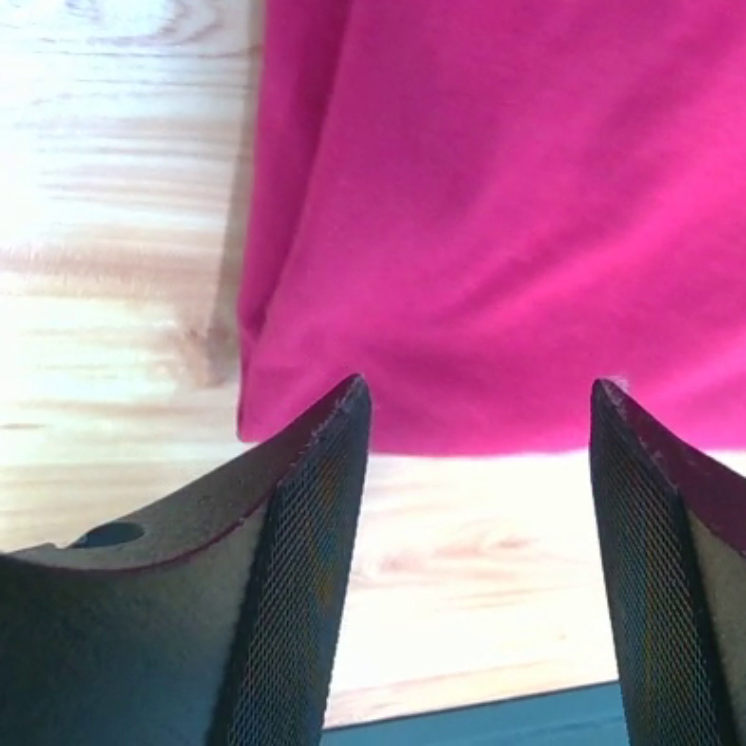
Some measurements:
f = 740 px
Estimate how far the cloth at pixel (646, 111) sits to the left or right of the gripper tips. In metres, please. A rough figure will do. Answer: 0.04 metres to the right
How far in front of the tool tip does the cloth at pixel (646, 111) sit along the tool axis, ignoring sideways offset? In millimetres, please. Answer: 67 millimetres
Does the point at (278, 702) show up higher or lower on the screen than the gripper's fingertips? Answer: lower
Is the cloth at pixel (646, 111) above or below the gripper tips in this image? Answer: above
